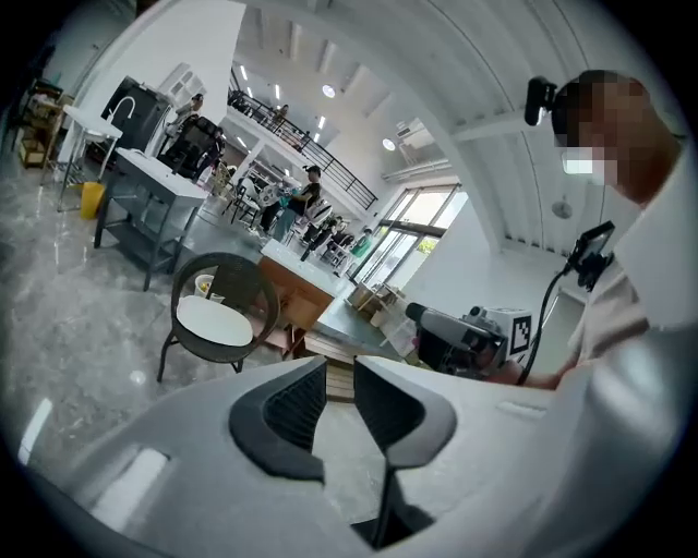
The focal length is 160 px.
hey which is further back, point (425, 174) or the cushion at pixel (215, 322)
point (425, 174)
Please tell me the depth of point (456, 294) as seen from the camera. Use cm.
244.8 cm
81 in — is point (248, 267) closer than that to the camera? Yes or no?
yes
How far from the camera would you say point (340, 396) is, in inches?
48.3 in
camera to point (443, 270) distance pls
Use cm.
284.8 cm
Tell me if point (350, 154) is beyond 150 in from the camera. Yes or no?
yes
